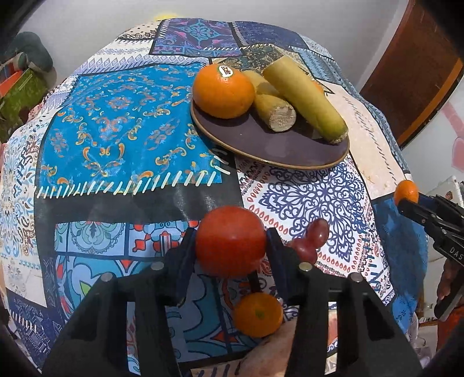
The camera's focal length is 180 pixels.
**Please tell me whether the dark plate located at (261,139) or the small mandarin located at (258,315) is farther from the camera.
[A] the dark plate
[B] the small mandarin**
[A] the dark plate

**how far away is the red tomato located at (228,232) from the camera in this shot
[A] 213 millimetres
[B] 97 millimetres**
[B] 97 millimetres

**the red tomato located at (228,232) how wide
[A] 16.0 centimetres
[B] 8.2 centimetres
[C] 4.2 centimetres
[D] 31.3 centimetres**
[C] 4.2 centimetres

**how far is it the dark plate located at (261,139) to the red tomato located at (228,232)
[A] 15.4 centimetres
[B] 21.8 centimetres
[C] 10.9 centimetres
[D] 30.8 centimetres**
[C] 10.9 centimetres

